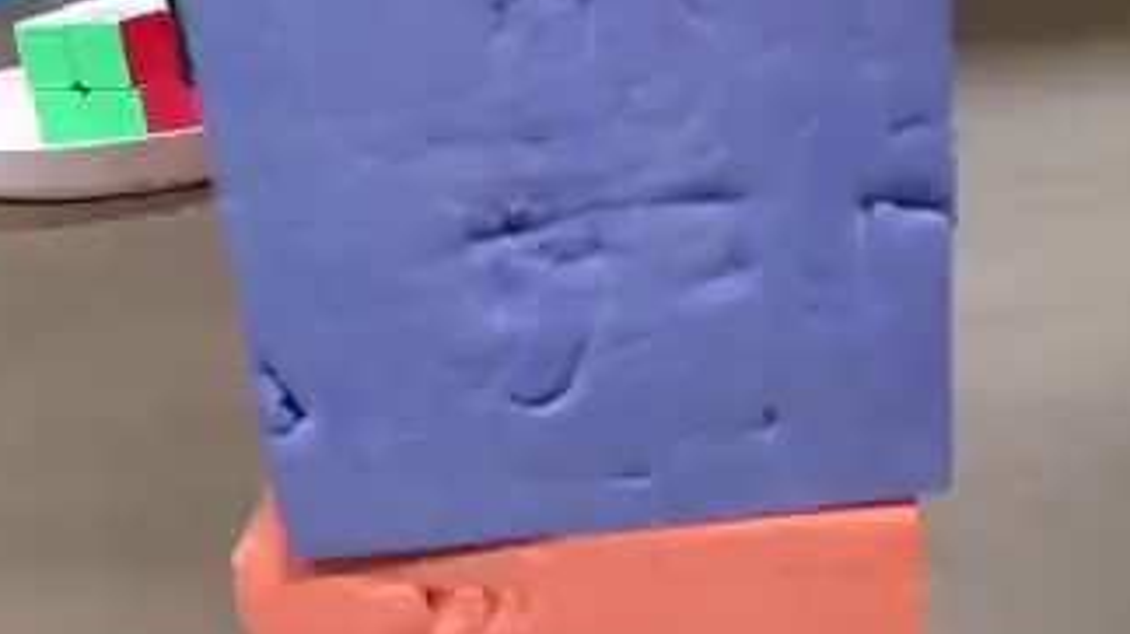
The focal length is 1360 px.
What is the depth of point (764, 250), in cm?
11.3
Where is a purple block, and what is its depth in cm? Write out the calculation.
Pixel: (575, 78)
Opposite edges: (223, 196), (948, 132)
Size in pixels = sqrt((948 - 223)^2 + (196 - 132)^2) = 728 px
Real size: about 5.9 cm
Depth = focal length * real size / size in pixels = 1360 * 5.9 / 728 = 11.0 cm
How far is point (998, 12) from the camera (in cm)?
66.2
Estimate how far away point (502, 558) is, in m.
0.119
